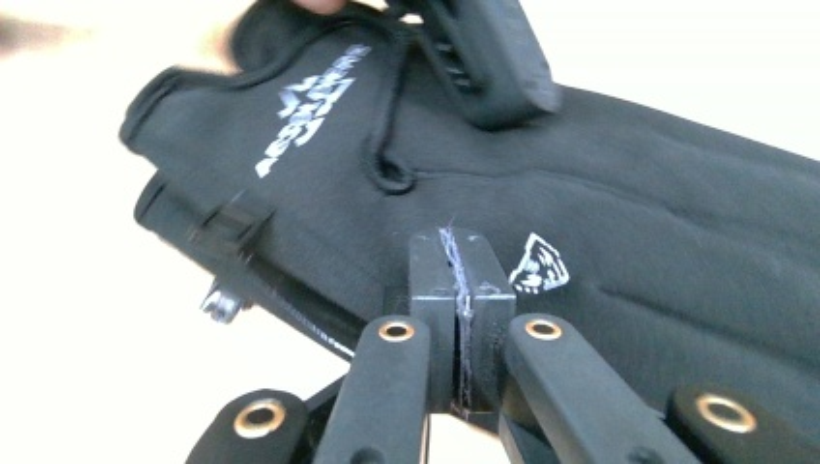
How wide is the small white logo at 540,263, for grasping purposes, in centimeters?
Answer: 1.8 cm
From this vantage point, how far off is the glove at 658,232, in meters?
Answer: 0.148 m
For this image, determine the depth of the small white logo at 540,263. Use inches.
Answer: 5.6 in
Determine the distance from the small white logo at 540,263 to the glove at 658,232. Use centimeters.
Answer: 4.6 cm
